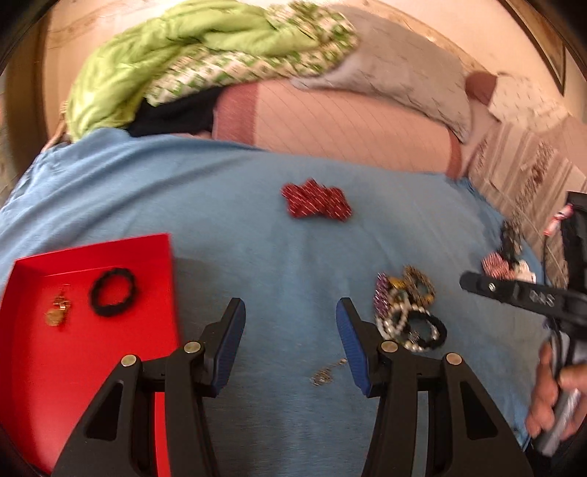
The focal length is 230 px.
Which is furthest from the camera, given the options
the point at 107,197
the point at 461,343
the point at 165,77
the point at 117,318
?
the point at 165,77

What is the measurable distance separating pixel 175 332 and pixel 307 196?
9.37 inches

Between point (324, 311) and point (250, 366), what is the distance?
8.8 centimetres

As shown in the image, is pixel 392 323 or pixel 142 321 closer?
pixel 142 321

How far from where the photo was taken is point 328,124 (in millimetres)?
494

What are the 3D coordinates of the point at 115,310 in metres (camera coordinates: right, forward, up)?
(-0.160, 0.151, -0.060)

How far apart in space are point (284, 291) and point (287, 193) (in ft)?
0.506

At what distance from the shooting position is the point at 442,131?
0.556 meters

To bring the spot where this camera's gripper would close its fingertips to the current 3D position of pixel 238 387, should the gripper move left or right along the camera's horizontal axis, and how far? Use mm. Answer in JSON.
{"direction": "left", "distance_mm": 41}

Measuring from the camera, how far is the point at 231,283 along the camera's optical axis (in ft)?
0.707

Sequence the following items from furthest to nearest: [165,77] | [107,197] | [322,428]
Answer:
[165,77] → [107,197] → [322,428]

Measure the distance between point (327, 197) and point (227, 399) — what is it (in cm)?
26.5

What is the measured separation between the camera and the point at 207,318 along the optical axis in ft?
0.601

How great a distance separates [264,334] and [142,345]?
0.109m

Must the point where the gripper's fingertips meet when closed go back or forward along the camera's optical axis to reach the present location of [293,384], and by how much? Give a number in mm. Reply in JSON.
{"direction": "forward", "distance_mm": 24}

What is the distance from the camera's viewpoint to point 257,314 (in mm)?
197

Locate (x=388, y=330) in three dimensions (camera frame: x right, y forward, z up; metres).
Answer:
(0.096, 0.198, -0.085)

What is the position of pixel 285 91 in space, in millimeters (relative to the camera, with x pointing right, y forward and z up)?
(-15, 449, 366)

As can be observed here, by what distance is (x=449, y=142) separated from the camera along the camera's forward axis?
570 millimetres

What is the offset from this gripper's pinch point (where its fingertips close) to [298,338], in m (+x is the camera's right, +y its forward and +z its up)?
(0.006, 0.055, -0.047)

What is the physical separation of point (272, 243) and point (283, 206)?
0.268 feet

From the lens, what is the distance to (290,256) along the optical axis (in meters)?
0.255

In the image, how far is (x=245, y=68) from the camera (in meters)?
0.394

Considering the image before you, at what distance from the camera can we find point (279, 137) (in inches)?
19.51

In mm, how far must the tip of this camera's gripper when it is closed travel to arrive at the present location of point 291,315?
78

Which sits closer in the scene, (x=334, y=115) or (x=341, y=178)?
(x=341, y=178)

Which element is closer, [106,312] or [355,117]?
[106,312]
